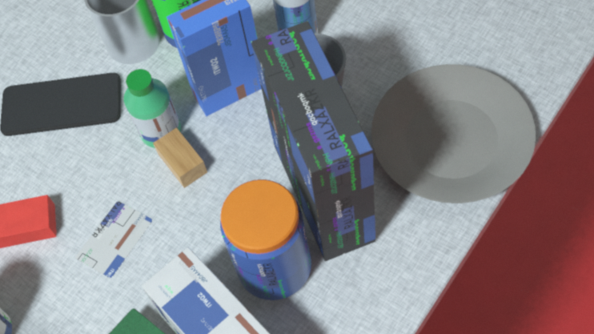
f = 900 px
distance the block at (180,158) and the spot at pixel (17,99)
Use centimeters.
About 25.2 cm apart.
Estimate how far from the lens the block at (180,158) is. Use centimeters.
Looks like 107.4 cm.
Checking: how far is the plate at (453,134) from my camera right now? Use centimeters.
It's 108.4 cm away.
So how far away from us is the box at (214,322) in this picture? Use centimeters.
It's about 90.0 cm away.
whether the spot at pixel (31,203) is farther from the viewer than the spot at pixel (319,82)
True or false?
true
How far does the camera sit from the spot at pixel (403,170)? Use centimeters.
105.6 cm or so.
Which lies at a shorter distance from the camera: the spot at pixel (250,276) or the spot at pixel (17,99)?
Should be the spot at pixel (250,276).
